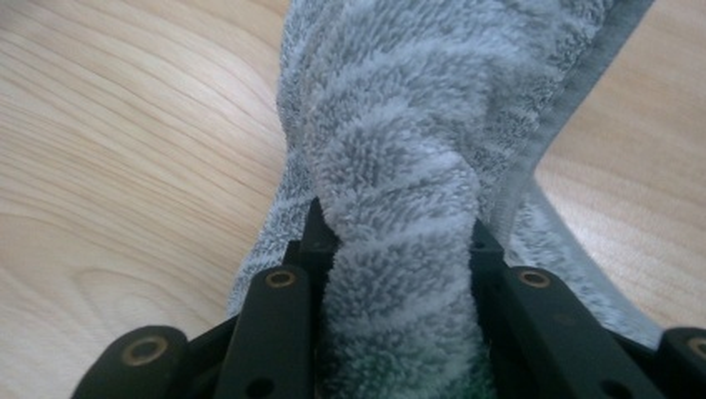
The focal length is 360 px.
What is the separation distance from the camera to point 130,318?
0.13 meters

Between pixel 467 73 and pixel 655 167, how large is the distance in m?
0.11

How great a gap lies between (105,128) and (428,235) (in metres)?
0.14

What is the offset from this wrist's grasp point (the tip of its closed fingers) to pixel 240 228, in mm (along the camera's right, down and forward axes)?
(-51, 5, 25)

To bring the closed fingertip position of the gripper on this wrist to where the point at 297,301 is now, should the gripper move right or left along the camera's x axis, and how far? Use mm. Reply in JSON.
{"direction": "left", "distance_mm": 19}

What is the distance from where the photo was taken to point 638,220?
13.1 centimetres

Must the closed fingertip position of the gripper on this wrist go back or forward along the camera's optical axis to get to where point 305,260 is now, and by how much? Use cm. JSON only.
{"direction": "back", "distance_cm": 3.5}

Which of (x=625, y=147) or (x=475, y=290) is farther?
(x=625, y=147)

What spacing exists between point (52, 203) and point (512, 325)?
0.17 metres

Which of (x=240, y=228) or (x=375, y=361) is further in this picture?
(x=240, y=228)

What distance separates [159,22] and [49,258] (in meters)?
0.11

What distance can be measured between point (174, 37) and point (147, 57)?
14mm

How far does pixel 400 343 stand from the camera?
2.76 inches

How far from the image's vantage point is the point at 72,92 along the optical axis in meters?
0.15

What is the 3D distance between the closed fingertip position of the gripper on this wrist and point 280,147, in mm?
55

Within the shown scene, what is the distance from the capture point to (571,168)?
136 millimetres

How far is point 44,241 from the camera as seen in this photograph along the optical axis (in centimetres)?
14.0

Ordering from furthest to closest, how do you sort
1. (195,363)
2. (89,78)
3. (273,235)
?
(89,78), (273,235), (195,363)

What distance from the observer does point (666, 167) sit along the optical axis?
13.5 centimetres

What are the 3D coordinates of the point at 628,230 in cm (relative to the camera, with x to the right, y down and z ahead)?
(10.1, 1.1, 13.1)

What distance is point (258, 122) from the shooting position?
0.14 meters

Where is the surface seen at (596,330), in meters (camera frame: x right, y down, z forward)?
(0.039, 0.021, 0.057)

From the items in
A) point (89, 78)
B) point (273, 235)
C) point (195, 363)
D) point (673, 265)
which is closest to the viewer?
point (195, 363)

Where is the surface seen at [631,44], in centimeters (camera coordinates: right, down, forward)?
(11.3, -6.3, 14.5)

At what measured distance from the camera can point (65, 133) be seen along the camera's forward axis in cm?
14.8

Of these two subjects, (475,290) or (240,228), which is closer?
(475,290)
